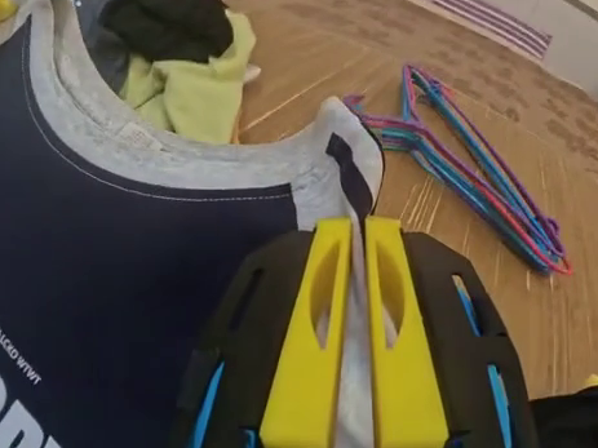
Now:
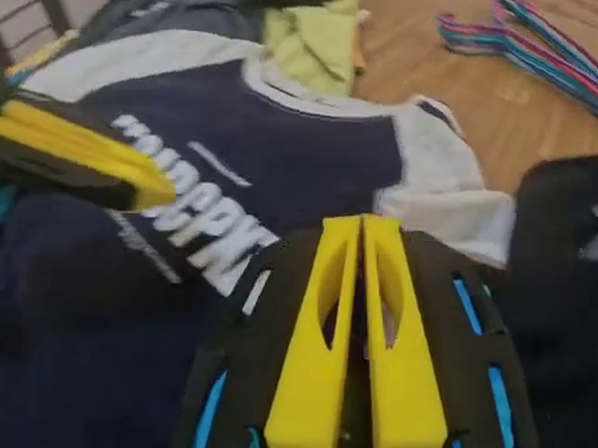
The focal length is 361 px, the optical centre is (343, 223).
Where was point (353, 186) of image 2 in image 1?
hidden
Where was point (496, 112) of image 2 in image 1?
hidden
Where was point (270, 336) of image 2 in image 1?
on the gripper
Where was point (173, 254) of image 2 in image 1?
out of view
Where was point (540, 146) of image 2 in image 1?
hidden
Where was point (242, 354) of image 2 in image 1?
on the gripper
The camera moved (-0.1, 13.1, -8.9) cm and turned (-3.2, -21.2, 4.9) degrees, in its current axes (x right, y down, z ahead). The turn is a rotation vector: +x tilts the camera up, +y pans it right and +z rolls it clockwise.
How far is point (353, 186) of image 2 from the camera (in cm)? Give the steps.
In image 1: hidden, so can't triangulate
Estimated depth ≈ 30.7 cm
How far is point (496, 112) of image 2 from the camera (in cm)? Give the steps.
In image 1: hidden, so can't triangulate
Estimated depth ≈ 41.3 cm
